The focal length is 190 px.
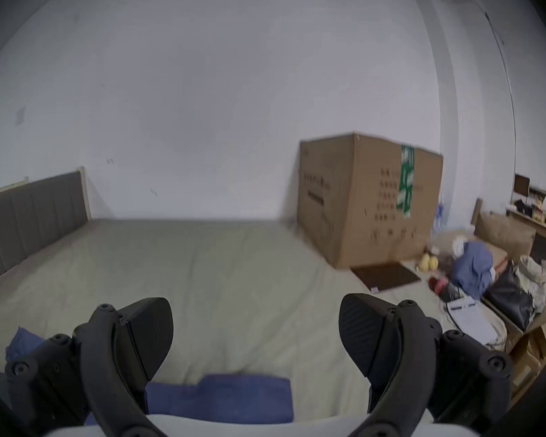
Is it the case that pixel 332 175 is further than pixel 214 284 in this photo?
Yes

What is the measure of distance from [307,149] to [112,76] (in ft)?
4.544

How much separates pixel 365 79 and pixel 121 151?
67.73 inches

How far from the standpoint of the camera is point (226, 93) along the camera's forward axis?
3.126ft

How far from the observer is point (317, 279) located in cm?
65.1

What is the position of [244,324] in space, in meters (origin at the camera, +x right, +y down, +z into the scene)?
(-0.067, 0.268, 0.441)

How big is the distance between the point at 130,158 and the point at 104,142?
248 millimetres

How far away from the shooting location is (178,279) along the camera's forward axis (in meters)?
0.579

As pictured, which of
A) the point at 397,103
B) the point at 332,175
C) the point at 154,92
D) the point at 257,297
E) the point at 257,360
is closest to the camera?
the point at 257,360

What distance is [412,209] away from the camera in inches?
26.93

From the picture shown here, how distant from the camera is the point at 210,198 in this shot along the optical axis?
113.8 cm

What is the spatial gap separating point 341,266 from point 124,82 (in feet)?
5.245

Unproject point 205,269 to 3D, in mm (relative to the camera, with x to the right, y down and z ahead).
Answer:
(-239, 185, 657)

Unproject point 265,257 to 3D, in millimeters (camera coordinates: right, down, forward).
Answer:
(-30, 158, 776)

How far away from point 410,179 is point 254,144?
841mm

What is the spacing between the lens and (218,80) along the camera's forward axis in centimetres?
91.5

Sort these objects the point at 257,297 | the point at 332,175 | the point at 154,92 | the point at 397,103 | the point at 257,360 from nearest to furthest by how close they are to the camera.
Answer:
the point at 257,360, the point at 257,297, the point at 332,175, the point at 154,92, the point at 397,103

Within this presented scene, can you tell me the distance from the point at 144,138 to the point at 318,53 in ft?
4.075

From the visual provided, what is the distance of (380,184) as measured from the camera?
0.625m

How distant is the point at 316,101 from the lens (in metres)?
1.054

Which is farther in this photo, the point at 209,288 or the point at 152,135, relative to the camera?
the point at 152,135

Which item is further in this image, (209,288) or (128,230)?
(128,230)

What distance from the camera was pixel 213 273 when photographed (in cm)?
63.5
